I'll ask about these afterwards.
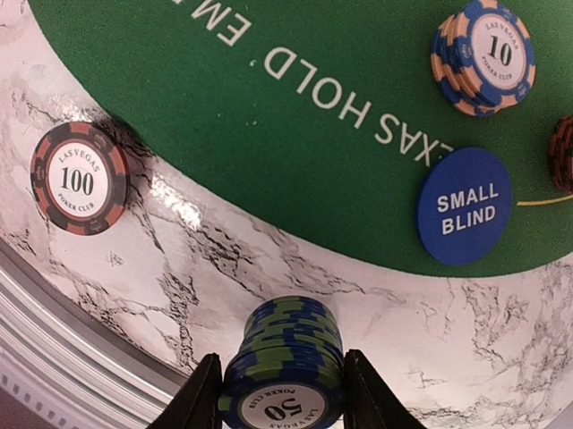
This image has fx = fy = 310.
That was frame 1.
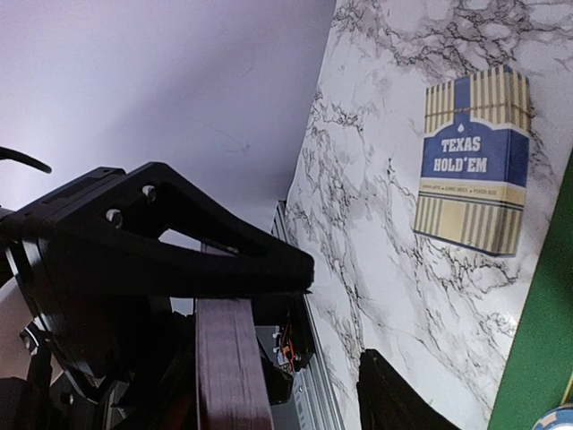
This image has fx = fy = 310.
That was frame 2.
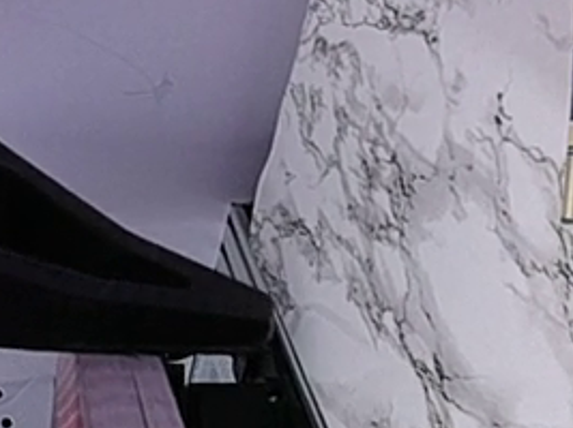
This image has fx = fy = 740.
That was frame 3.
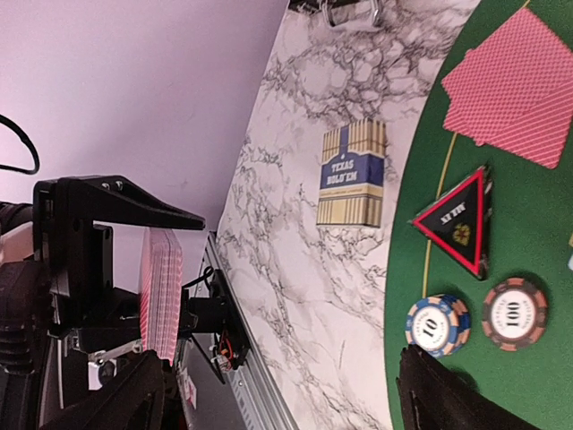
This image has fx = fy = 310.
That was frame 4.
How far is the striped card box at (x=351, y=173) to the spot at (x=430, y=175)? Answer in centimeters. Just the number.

7.0

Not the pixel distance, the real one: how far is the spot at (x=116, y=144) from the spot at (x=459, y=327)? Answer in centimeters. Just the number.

59.2

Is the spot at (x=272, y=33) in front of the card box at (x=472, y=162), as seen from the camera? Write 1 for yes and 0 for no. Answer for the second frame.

0

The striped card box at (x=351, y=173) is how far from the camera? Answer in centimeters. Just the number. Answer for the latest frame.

25.0

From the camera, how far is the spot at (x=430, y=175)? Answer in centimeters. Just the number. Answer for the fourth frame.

19.8

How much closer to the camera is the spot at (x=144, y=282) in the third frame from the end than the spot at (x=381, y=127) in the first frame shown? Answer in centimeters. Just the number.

2.0

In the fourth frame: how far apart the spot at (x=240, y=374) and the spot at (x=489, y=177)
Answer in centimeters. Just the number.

43.4

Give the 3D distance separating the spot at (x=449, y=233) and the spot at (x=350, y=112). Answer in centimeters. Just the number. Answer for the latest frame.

16.9

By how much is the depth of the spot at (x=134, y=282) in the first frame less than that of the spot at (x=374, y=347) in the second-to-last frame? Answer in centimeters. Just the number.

27.1

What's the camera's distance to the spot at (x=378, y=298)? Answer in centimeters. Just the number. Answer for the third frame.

38.4

